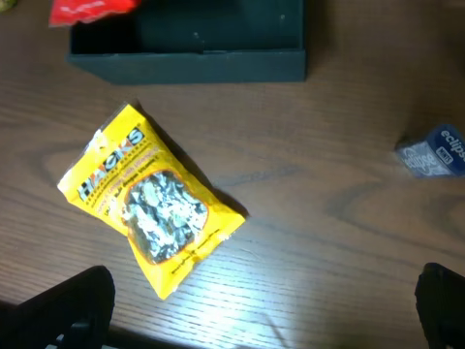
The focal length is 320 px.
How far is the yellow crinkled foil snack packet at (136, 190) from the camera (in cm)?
32.4
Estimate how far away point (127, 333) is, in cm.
33.0
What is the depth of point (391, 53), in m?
0.305
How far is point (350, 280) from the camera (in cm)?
30.4
